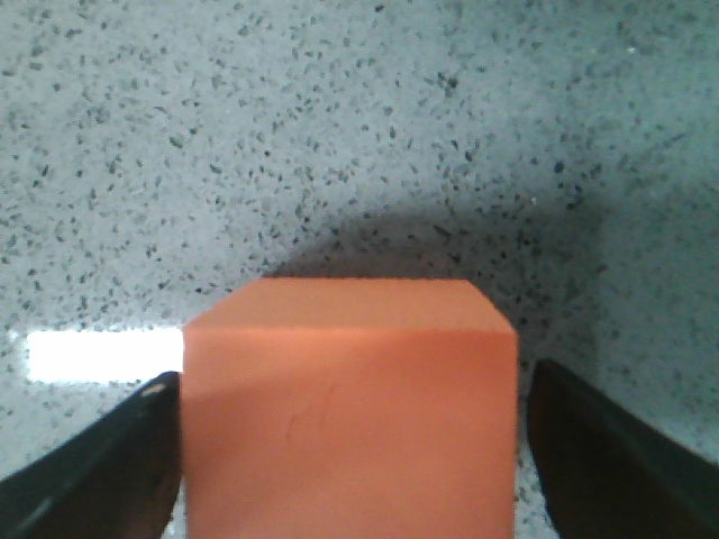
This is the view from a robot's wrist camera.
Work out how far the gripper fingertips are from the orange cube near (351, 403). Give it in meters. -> 0.020
